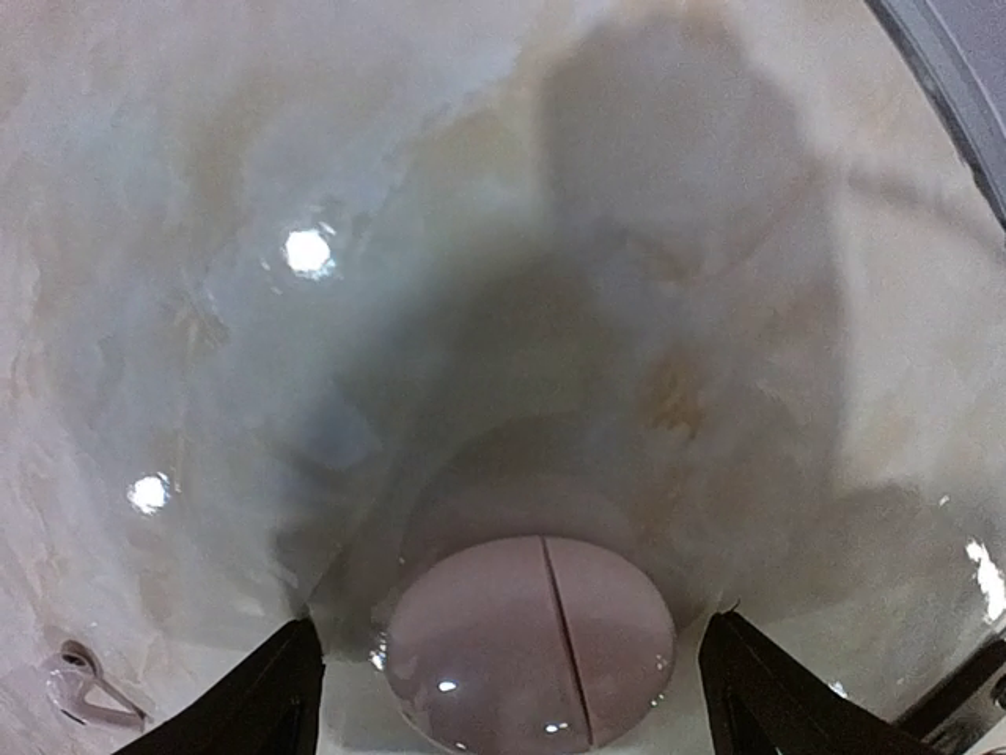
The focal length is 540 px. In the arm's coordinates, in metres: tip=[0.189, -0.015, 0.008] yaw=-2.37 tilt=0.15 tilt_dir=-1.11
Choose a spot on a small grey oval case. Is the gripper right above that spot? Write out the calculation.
Small grey oval case: at (500, 669)
Spot straight below the gripper: (511, 651)
Offset right in the image: about -0.002 m
Offset up in the image: about 0.013 m, after correcting for the viewing angle (in raw pixels, the point is below the landing spot)
Image right, in the arm's axes = (cos(yaw), sin(yaw)) = (cos(-2.37), sin(-2.37)) = (-0.717, -0.697)
Image up, in the arm's axes = (-sin(yaw), cos(yaw)) = (0.697, -0.717)
Move = offset right * image right + offset up * image up = -0.002 * (-0.717, -0.697) + 0.013 * (0.697, -0.717) = (0.010, -0.008) m
Target = tip + move = (0.189, -0.015) + (0.010, -0.008) = (0.199, -0.023) m
Distance to move = sqrt(0.010^2 + (-0.008)^2) = 0.013 m
Lined up (within 0.02 m)? 0.013 < 0.02, so yes
